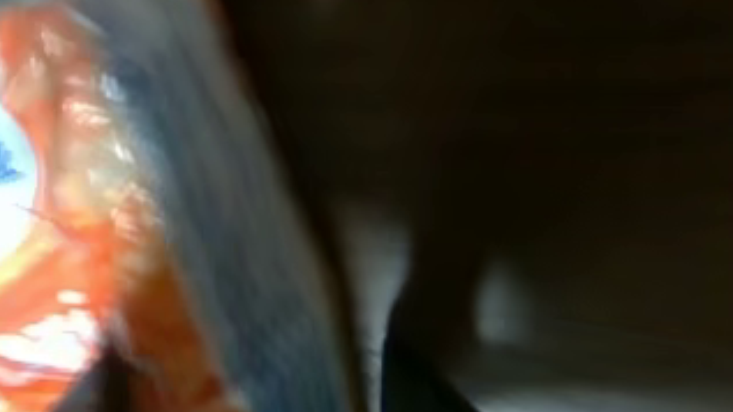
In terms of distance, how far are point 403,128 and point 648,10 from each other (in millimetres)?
26

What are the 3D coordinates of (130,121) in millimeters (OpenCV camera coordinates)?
(-22, -8, 68)

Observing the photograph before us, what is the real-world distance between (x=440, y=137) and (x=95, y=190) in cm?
3.7

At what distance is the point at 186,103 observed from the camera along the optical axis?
74mm

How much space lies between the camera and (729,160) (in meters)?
0.080

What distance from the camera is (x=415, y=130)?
0.085 metres

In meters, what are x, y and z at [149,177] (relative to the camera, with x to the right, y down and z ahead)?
(-0.021, -0.003, 0.070)

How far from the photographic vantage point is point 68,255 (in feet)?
0.242

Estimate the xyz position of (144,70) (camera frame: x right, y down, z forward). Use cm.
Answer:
(-2.1, -1.3, 6.9)

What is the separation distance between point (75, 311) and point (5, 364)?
0.013 meters

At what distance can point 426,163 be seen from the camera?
86 mm

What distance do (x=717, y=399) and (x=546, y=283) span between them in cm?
2.2

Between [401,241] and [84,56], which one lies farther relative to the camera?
[401,241]

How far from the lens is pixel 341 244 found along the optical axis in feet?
0.303

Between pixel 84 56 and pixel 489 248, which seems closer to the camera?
pixel 84 56

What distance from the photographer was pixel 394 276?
0.093 m

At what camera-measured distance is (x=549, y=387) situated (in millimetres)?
95

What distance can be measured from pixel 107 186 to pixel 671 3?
0.056 meters

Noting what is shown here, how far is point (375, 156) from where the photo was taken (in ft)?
0.285
